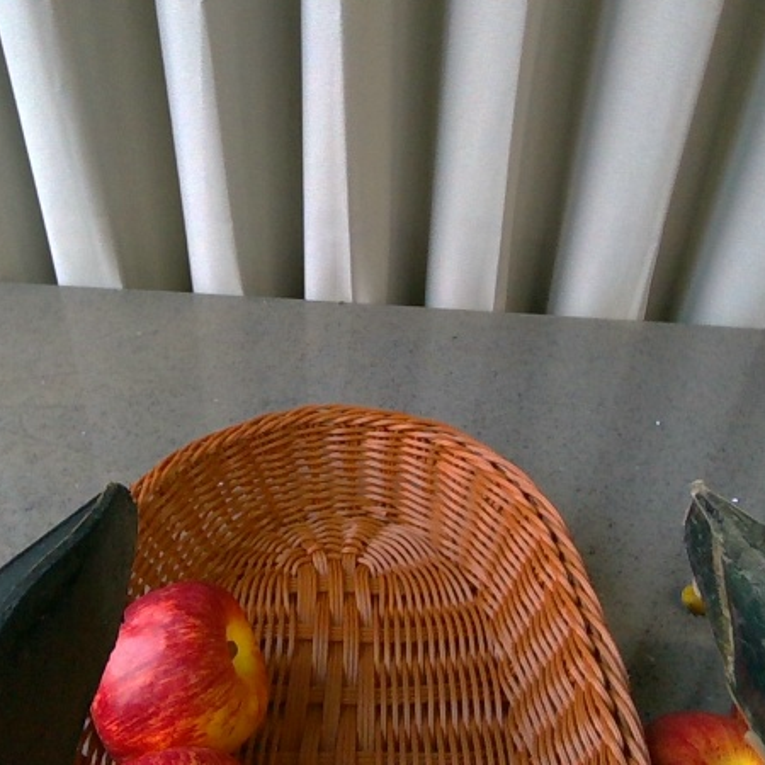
How far forward along the gripper's pointing direction does the wicker basket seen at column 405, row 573 sit relative to the gripper's fingertips? Roughly 19.5 cm.
What's the left-right and up-down distance between where the gripper is pointing and the wicker basket? 2.7 cm right, 22.2 cm down.
